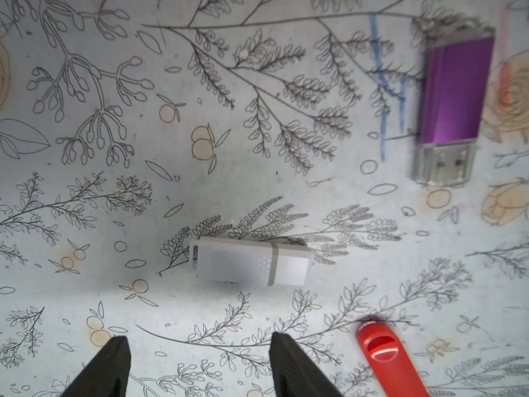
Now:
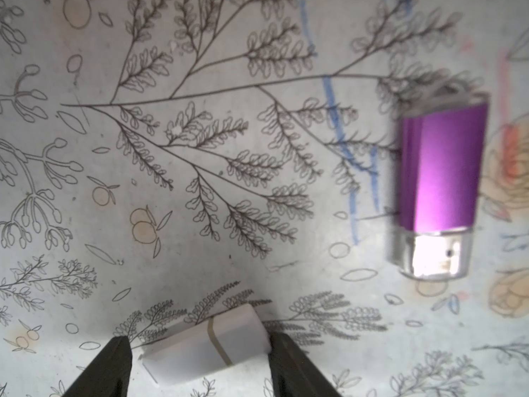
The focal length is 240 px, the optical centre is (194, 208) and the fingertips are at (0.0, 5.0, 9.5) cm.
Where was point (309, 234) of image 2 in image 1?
[345, 152]
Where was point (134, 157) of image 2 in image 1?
[203, 78]
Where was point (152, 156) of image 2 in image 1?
[219, 77]
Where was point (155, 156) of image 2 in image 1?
[222, 77]
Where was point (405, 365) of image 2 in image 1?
[413, 272]
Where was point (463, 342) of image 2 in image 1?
[459, 249]
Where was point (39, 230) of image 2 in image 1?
[102, 146]
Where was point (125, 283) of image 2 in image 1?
[179, 199]
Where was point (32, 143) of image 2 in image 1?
[108, 60]
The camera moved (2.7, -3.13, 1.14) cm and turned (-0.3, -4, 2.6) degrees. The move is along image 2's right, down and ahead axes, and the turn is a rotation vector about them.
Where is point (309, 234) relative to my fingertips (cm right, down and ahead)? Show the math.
In image 1: (345, 152)
Lens distortion: small
Without the rotation = (345, 152) rotated by (0.3, 4, -2.6) degrees = (367, 140)
Parallax in y = 140 − 234 = -94 px
Pixels from centre = 140 − 208 = -68 px
Depth = (focal length × move down − pixels from centre × move ahead) / parallax = (240 × (-3.13) − (-68) × 1.14) / (-94) = (-751.2 − (-77.52)) / (-94) = -673.68 / (-94) = 7.2 cm
Right of the camera = (x − centre x) × depth / focal length = (309 − 194) × 7.2 / 240 = 3.5 cm
Down from the camera = (y − centre y) × depth / focal length = (234 − 208) × 7.2 / 240 = 0.8 cm
Offset = (right, down, depth) − fingertips = (3.5, 0.8, 7.2) − (0.0, 5.0, 9.5) = (3.5, -4.2, -2.3) cm
Between the fingers? no
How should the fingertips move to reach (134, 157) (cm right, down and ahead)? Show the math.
In image 1: (203, 78)
Lens distortion: small
Without the rotation = (203, 78) rotated by (0.3, 4, -2.6) degrees = (214, 75)
Parallax in y = 75 − 157 = -82 px
Pixels from centre = 75 − 208 = -133 px
Depth = (focal length × move down − pixels from centre × move ahead) / parallax = (240 × (-3.13) − (-133) × 1.14) / (-82) = (-751.2 − (-151.62)) / (-82) = -599.58 / (-82) = 7.3 cm
Right of the camera ≈ -1.8 cm
Down from the camera ≈ -1.4 cm
Offset = (right, down, depth) − fingertips = (-1.8, -1.4, 7.3) − (0.0, 5.0, 9.5) = (-1.8, -6.4, -2.2) cm
Between the fingers? no
